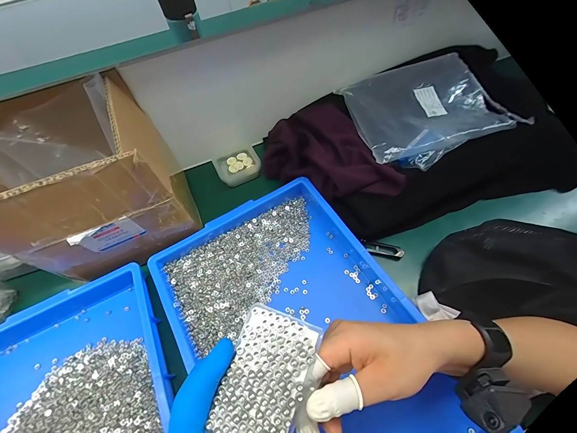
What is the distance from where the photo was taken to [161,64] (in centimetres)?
46.5

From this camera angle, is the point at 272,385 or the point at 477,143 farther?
the point at 477,143

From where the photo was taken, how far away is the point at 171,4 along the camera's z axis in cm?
55.6

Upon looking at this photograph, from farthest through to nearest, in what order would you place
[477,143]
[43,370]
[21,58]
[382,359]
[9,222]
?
[21,58] > [477,143] > [43,370] > [9,222] > [382,359]

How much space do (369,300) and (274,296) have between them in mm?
141

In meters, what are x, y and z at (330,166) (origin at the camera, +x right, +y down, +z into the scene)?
(0.065, -0.079, 0.428)

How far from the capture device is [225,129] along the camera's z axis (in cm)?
53.7

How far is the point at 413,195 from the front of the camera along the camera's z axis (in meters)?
0.41

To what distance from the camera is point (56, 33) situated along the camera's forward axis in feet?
4.80

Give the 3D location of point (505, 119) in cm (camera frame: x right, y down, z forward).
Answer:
(37.6, -16.8, 47.4)

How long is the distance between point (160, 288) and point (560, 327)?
49.7 cm

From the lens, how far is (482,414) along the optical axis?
8.69 inches

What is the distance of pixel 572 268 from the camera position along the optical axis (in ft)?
1.17

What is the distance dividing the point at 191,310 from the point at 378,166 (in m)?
0.36

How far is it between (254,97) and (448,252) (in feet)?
1.51

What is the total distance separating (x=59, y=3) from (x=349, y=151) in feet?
6.21

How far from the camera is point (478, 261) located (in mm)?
390

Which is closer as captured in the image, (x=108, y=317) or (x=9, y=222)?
(x=9, y=222)

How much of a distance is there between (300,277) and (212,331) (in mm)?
150

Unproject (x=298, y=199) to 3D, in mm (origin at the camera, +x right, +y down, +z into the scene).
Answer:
(18, -31, 499)

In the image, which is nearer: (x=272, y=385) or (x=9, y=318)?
(x=272, y=385)

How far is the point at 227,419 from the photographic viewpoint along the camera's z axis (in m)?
0.20

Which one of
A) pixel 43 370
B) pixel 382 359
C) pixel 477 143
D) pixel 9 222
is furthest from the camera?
pixel 477 143
